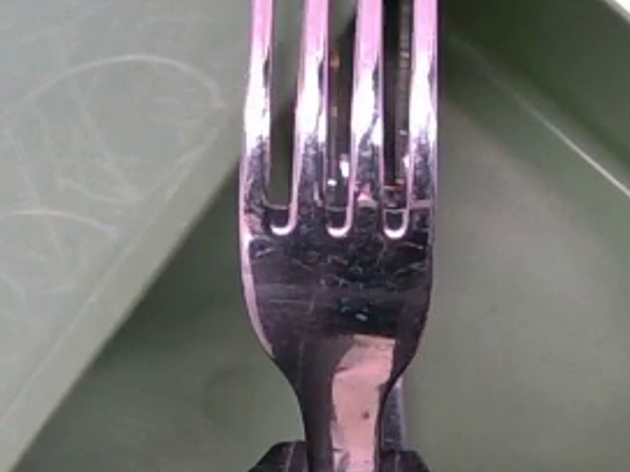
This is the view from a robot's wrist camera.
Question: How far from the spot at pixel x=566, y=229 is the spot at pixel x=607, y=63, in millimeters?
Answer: Just about 43 mm.

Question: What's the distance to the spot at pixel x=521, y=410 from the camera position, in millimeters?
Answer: The camera is 188 mm from the spot at pixel x=521, y=410.

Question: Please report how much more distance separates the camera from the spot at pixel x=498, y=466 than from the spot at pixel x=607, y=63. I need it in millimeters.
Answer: 30 mm, approximately.

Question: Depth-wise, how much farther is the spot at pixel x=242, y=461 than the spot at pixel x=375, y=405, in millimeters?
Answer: Estimated 64 mm.

